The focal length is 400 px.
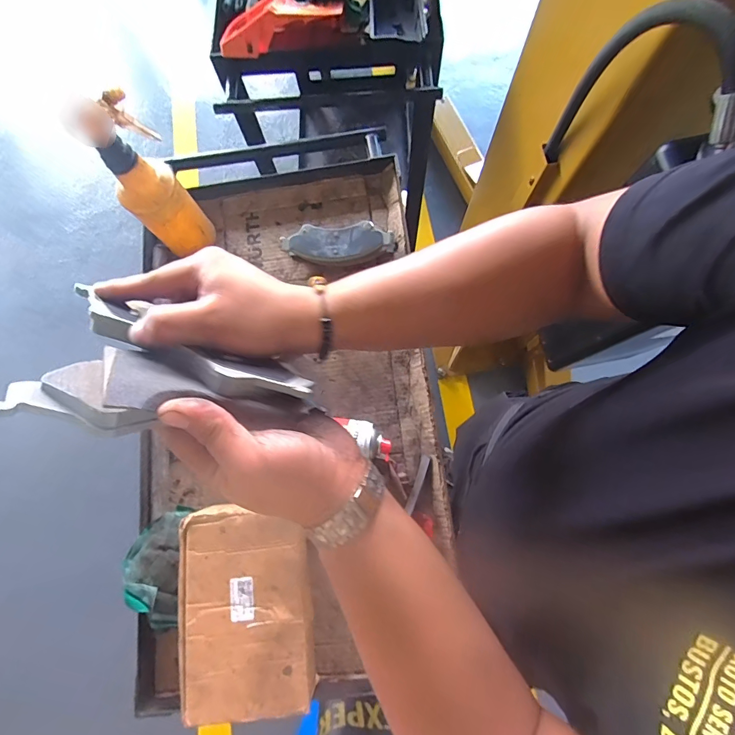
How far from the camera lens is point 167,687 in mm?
555

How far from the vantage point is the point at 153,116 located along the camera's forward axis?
169.6 cm

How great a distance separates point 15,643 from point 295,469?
2614 millimetres

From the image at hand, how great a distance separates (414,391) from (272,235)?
372 mm

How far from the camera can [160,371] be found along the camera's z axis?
237 mm

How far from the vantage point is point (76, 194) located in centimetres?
161.4

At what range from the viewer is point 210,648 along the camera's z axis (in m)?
0.495

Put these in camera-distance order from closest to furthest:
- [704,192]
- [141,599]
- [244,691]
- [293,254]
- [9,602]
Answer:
1. [704,192]
2. [244,691]
3. [141,599]
4. [293,254]
5. [9,602]

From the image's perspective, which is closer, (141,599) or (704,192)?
(704,192)

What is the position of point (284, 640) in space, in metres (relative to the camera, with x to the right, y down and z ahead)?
(-0.104, 0.339, 0.492)

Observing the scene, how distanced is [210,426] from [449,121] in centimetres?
155.6

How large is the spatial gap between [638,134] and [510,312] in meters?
0.399

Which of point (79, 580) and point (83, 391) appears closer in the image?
point (83, 391)

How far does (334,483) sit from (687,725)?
19.2cm

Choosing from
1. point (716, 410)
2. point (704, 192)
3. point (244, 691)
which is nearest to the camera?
point (716, 410)

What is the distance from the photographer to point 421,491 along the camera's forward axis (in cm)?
59.1

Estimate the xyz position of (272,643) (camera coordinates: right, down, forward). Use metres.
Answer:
(-0.119, 0.344, 0.492)

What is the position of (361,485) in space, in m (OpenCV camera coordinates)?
(-0.004, 0.076, 0.256)

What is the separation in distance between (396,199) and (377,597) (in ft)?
2.006

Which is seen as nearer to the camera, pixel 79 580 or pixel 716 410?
pixel 716 410

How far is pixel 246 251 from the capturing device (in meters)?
0.693

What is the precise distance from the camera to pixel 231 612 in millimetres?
504

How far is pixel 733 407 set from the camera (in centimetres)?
18.7
